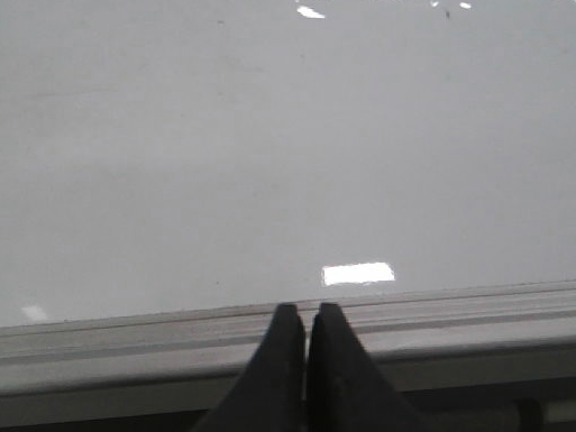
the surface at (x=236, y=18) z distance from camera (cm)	19
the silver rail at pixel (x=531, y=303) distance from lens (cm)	18
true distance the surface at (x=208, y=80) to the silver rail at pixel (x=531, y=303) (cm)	13
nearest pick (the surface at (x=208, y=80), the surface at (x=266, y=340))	surface at (x=266, y=340)
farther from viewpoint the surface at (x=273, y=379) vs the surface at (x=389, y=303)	surface at (x=389, y=303)
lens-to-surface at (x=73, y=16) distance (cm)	19
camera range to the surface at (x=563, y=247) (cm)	18
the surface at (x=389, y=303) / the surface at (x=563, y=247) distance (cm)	6
